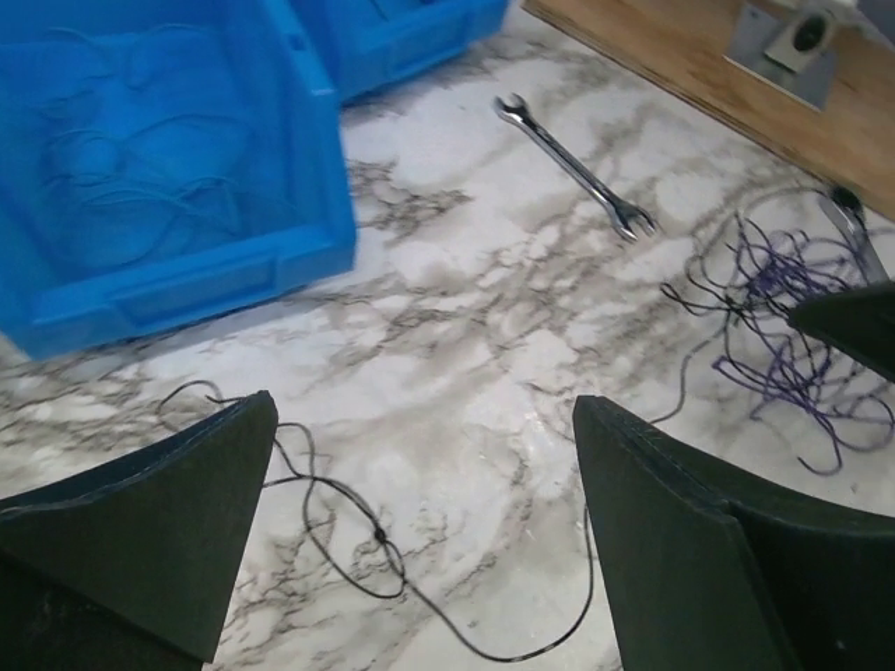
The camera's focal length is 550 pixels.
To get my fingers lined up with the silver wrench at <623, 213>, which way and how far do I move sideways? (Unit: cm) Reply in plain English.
Something like 12.7 cm right.
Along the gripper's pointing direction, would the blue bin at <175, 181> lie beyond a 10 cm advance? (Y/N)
Y
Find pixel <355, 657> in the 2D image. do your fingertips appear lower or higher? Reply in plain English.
The fingertips are higher in the 2D image.
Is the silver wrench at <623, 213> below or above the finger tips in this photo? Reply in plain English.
The silver wrench at <623, 213> appears above the finger tips in the photo.
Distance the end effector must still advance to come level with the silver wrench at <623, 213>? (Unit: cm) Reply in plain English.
That'd be 23.5 cm.
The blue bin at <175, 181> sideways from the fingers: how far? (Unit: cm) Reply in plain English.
Close to 15.3 cm left.
